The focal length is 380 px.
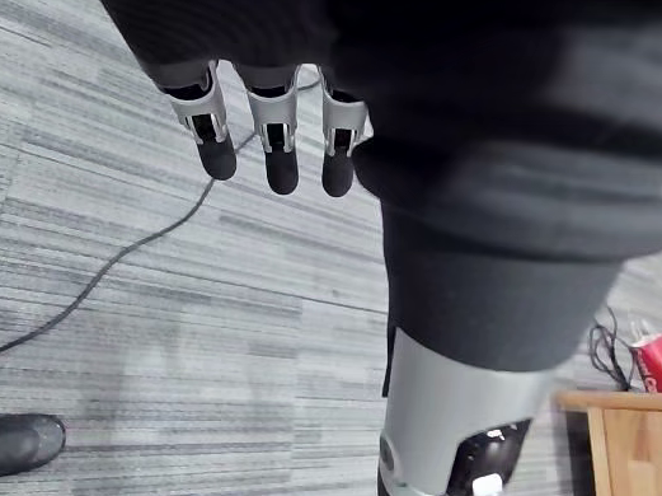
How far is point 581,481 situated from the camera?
1.026 m

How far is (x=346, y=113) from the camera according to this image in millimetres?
134

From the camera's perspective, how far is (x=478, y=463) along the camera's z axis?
67mm

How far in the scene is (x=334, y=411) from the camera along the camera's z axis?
2.261 feet

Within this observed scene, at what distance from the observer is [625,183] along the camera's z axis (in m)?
0.053

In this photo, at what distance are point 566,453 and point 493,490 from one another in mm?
1225

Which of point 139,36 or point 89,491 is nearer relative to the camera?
point 139,36

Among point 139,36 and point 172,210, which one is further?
point 172,210

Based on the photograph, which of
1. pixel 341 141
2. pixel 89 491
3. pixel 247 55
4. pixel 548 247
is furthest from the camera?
pixel 89 491

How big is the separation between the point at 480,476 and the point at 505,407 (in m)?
0.015

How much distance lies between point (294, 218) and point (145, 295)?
0.927 ft

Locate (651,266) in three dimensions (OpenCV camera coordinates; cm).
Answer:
(141.4, 8.2, 162.1)

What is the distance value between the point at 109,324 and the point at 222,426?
22.1cm

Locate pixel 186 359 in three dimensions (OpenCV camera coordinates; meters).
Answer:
(-0.214, 0.165, 0.592)

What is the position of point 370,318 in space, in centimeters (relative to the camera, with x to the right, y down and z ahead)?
(8.0, 14.2, 77.4)

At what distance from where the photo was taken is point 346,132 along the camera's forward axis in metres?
0.145

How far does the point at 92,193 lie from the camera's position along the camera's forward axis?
22.96 inches

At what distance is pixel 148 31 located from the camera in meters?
0.080

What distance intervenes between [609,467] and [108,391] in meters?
1.190

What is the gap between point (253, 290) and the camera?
66.5cm

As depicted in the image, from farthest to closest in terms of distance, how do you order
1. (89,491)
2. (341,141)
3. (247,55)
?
(89,491)
(341,141)
(247,55)

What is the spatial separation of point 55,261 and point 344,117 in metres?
0.560

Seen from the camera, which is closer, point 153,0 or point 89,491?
point 153,0
